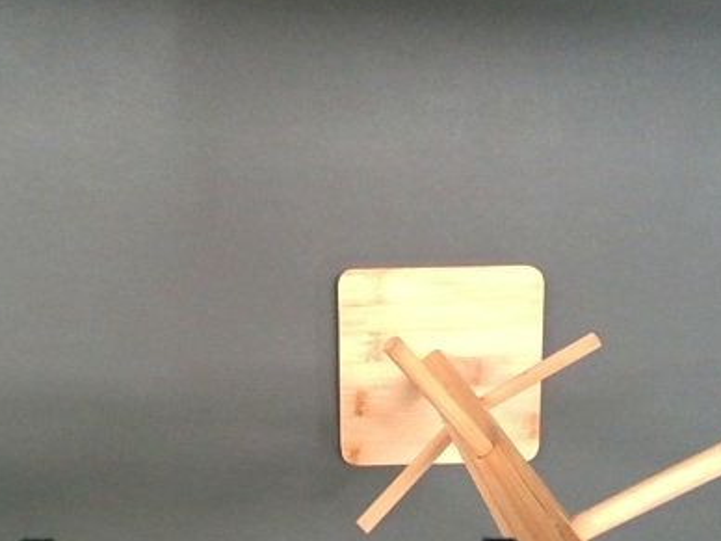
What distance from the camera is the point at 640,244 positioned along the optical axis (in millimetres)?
591

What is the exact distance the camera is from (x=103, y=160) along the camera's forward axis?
557 millimetres

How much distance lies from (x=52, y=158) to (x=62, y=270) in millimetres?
88

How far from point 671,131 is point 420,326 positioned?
24.7cm

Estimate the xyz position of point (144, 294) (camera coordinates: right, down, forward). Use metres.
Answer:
(-0.175, 0.020, 0.568)

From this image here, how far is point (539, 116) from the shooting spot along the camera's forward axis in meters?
0.576

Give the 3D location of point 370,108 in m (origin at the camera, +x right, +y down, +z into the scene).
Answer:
(0.007, -0.125, 0.567)

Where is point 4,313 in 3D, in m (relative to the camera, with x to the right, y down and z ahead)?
(-0.290, 0.035, 0.562)

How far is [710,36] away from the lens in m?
0.579

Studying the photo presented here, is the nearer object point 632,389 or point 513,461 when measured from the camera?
point 513,461

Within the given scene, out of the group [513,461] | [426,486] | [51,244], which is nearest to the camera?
[513,461]

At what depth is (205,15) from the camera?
552mm

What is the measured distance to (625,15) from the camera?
0.574m

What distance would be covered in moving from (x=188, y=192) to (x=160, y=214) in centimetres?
2.9

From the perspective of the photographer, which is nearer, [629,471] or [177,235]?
[177,235]

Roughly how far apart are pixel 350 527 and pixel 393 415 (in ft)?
0.350

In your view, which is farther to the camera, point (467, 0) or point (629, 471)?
point (629, 471)

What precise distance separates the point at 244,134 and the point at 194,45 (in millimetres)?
77

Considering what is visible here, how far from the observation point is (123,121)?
21.85 inches

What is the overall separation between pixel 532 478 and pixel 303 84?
0.359 metres

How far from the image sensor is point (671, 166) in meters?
0.587

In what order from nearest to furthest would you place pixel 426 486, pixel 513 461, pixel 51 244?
1. pixel 513 461
2. pixel 51 244
3. pixel 426 486

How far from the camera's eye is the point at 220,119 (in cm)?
56.0
